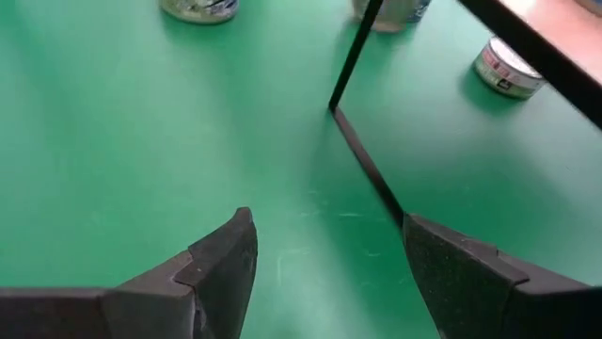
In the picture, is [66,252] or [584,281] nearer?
[66,252]

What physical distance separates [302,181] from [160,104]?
129mm

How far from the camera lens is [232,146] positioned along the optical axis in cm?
23.5

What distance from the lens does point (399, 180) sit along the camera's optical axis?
9.96 inches

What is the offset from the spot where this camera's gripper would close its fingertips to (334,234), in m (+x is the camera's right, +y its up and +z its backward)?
(0.009, -0.025, -0.103)

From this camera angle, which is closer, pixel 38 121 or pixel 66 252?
pixel 66 252

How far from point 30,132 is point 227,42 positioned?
0.590 ft

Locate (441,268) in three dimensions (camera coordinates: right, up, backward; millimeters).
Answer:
(37, -26, -82)

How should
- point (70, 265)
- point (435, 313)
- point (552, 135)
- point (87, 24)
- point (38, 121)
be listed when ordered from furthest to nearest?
point (552, 135)
point (87, 24)
point (38, 121)
point (70, 265)
point (435, 313)

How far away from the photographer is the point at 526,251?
239 mm

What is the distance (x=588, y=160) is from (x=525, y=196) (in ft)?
0.405

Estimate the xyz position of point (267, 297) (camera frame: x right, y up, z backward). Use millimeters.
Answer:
(-22, -74, -179)

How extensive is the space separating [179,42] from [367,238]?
24.8 centimetres

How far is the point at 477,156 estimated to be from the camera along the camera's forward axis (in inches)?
11.48

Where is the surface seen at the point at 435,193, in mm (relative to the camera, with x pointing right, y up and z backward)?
(108, -19, -253)

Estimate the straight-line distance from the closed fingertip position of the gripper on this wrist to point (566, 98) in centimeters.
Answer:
10.2

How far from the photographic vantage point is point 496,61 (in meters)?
0.354

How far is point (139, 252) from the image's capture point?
0.582 feet

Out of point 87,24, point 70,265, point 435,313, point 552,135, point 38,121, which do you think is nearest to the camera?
point 435,313

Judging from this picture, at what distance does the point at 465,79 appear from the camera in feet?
1.201

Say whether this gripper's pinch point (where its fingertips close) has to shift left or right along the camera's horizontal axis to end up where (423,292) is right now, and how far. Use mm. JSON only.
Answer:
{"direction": "right", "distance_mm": 25}

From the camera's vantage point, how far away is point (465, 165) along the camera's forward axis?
28.1 centimetres

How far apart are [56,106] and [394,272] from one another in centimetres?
26.8

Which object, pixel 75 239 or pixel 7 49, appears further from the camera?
pixel 7 49

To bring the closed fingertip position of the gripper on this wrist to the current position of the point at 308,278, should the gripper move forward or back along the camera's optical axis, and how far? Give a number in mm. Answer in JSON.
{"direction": "forward", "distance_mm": 82}

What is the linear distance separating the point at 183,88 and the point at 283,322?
200 millimetres

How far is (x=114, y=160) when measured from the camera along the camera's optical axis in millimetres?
207
